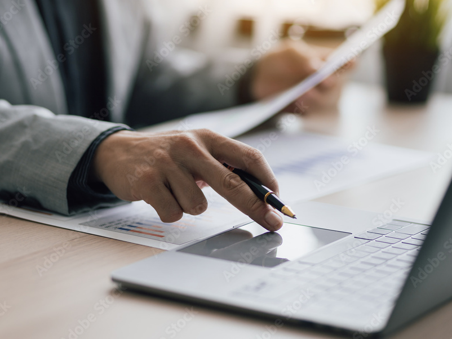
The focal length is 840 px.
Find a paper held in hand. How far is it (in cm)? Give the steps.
Location: (278, 103)
Edge pixels: (147, 130), (404, 6)
Apparent size = sqrt((404 - 147)**2 + (130 - 6)**2) = 285 px
True size ~ 27.0 cm
Depth = focal length * true size / apparent size = 840 * 27.0 / 285 = 79.6 cm
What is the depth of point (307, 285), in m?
0.432
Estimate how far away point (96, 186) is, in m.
0.557
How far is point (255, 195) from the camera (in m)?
0.507
